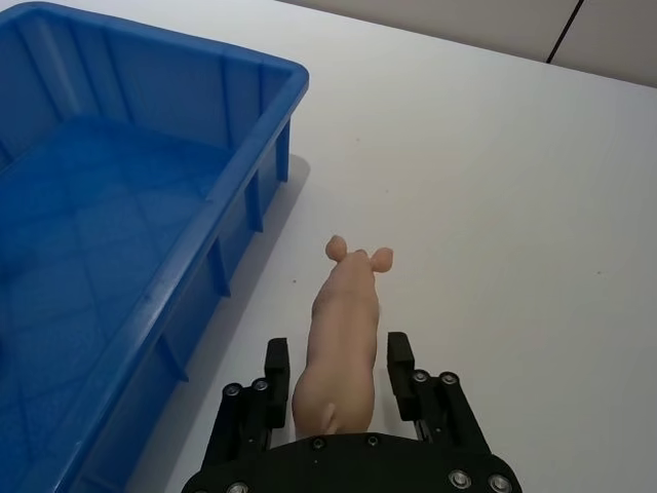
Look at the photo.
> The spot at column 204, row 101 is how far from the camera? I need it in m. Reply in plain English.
The spot at column 204, row 101 is at a depth of 0.256 m.
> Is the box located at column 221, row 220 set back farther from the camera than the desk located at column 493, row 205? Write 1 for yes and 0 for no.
0
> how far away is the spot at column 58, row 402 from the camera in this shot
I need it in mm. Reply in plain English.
The distance between the lens and the spot at column 58, row 402 is 172 mm.
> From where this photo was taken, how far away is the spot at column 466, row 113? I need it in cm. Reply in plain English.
Measured from the camera, the spot at column 466, row 113 is 35.1 cm away.
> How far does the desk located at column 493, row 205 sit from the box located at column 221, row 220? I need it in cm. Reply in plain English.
Measured in 3D, the distance from the box located at column 221, row 220 to the desk located at column 493, row 205 is 20.1 cm.
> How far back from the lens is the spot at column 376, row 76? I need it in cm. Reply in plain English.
From where the picture was taken, the spot at column 376, row 76 is about 37.4 cm away.
